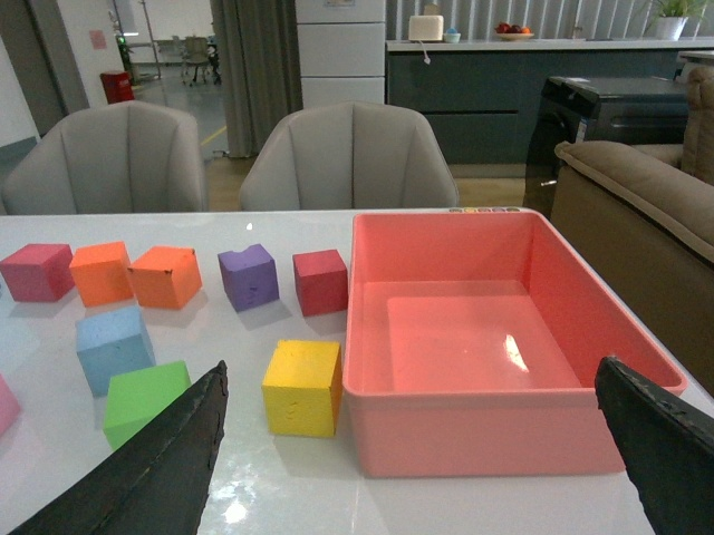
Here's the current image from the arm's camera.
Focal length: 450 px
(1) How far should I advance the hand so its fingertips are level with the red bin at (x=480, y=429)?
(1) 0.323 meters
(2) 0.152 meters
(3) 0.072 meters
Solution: 2
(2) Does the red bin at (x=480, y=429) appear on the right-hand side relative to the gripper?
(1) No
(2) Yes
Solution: 2
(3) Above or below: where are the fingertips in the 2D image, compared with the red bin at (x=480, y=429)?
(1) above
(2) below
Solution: 1
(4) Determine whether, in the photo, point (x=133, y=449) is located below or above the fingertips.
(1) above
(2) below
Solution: 2
